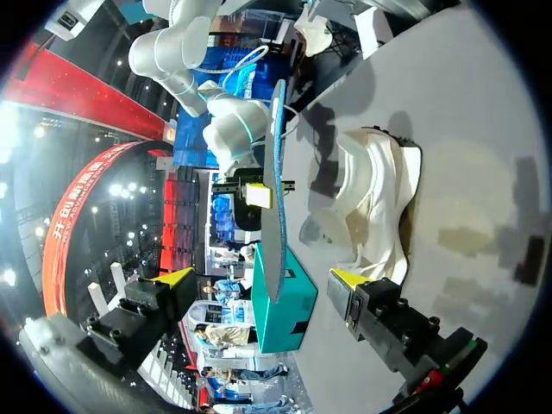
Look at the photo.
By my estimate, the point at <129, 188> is 4132 millimetres from the camera.
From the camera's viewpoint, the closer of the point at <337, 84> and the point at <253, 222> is the point at <253, 222>.
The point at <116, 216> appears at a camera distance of 3676 millimetres.
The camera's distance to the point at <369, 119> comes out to 303 millimetres.
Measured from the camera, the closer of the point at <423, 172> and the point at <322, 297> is the point at <423, 172>.
